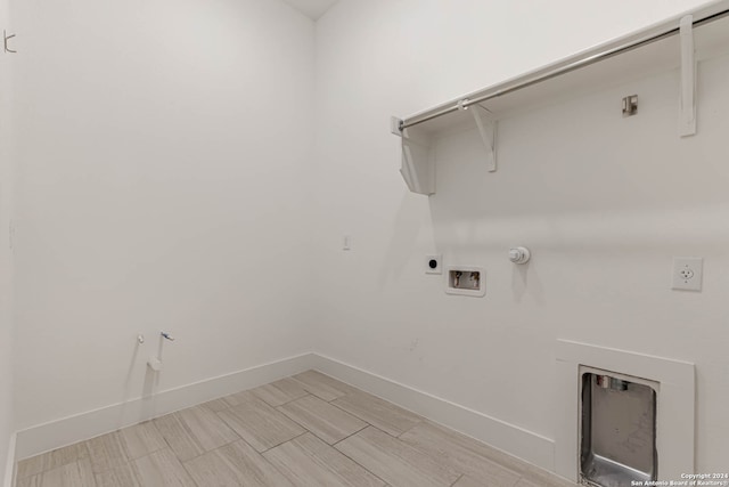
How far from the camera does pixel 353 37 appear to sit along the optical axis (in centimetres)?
250

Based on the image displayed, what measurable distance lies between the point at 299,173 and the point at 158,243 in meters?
1.16

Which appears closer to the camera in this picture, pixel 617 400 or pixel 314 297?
pixel 617 400

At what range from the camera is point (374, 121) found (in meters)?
2.33

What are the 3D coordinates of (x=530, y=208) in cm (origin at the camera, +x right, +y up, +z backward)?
(79, 17, -158)

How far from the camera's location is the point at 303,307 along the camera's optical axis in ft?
9.02

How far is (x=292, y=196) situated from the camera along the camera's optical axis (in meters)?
2.68

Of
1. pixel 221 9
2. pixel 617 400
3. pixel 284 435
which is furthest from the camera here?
pixel 221 9

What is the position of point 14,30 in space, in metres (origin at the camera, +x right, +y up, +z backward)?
(-1.67, 1.02, -1.58)

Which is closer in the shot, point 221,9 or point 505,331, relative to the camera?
point 505,331

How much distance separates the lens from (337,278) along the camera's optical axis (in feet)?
8.56

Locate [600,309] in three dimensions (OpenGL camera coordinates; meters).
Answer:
(0.99, -0.28, -1.39)

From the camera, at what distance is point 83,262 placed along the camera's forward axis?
1.76 metres

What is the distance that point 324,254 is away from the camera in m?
2.72

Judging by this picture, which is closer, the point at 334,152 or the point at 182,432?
the point at 182,432

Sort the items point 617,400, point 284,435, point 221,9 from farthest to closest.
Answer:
1. point 221,9
2. point 284,435
3. point 617,400

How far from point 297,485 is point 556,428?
117 cm

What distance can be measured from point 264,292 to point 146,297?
2.51 ft

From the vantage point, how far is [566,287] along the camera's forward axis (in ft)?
4.84

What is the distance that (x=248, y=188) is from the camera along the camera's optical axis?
2.42 m

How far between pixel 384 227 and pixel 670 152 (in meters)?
1.45

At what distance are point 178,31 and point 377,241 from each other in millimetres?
1846

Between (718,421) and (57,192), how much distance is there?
298 centimetres
